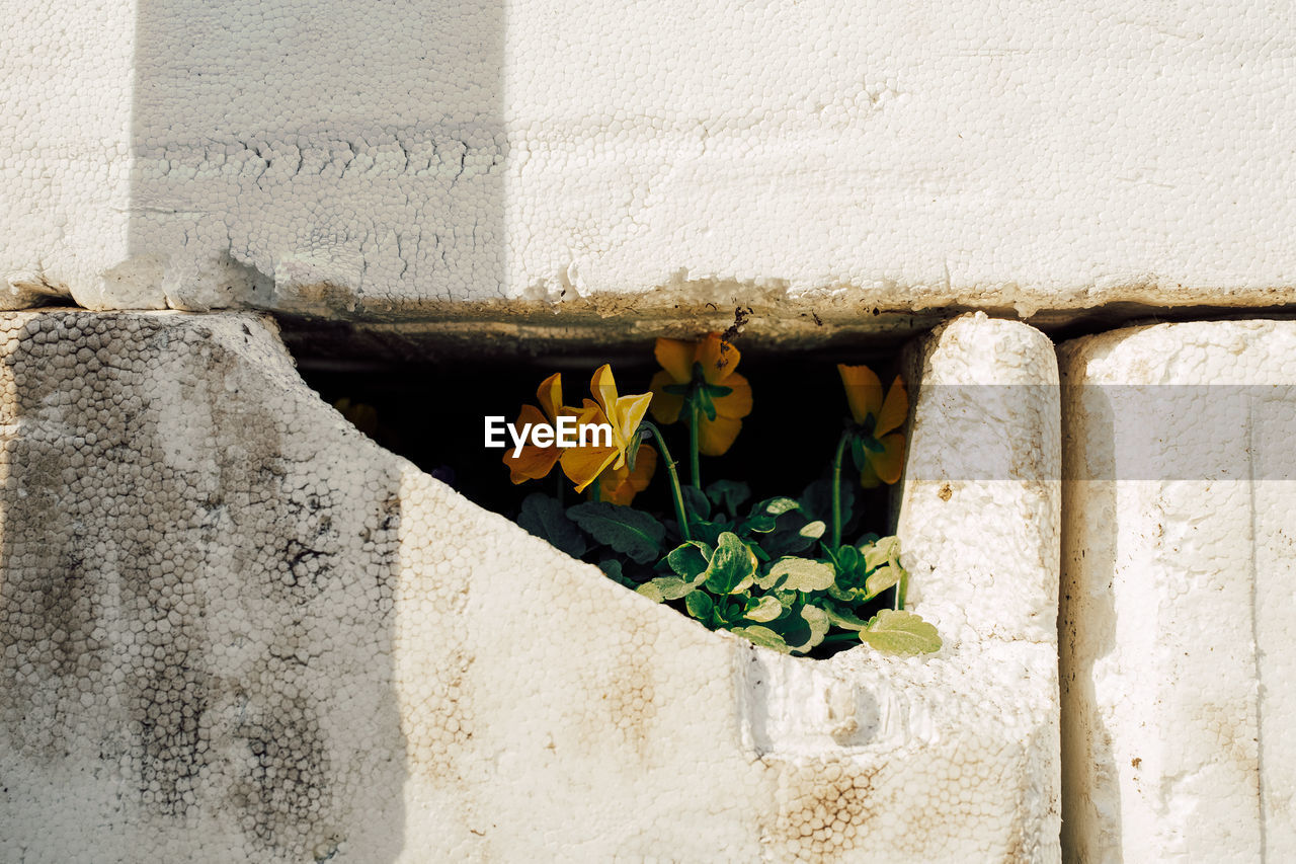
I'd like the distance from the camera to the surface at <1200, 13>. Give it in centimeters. The depth is 27.6 cm.
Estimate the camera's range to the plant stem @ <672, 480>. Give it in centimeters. It's 29.7 cm away.
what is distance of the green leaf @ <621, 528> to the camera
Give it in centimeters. Depth: 29.3 cm.
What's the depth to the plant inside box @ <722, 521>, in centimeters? Close to 30.9 cm.
